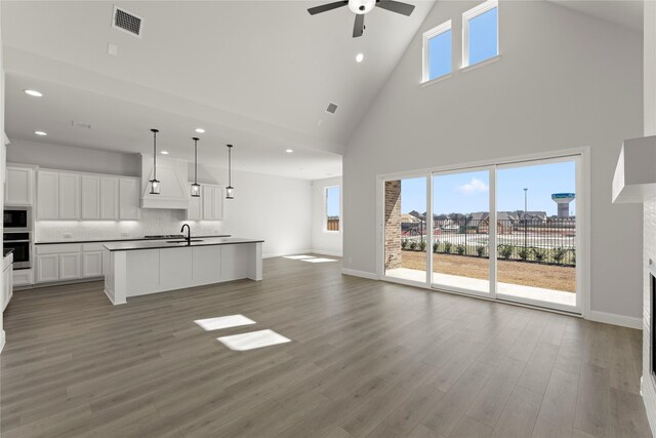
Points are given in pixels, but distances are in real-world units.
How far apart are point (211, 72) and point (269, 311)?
11.9ft

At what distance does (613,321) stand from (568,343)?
47.0 inches

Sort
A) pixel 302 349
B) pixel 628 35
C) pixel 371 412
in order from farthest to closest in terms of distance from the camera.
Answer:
1. pixel 628 35
2. pixel 302 349
3. pixel 371 412

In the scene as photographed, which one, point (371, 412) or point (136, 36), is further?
point (136, 36)

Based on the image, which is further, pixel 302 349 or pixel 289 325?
pixel 289 325

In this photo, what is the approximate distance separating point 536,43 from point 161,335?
655cm

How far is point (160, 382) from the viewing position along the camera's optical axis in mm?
2375

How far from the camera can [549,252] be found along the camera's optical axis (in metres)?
4.46

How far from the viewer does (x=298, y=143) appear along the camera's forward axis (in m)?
6.14

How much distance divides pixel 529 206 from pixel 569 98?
158 cm

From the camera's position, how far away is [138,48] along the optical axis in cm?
361

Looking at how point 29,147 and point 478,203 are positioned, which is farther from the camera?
point 29,147

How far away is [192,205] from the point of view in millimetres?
7875

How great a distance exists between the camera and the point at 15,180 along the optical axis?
17.3 ft

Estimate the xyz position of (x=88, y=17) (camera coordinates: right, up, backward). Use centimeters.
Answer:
(-263, 221, -316)

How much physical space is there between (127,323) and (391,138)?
5.57m

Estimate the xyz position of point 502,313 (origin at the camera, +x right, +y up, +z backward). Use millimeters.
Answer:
(2524, -1362, -4148)

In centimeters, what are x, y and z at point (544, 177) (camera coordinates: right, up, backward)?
(330, 62, -437)

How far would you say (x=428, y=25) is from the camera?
18.3 ft

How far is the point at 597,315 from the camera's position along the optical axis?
3850mm

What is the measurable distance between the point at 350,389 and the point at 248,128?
4568 mm

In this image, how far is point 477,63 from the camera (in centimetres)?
494

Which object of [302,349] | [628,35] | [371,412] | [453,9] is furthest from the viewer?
[453,9]
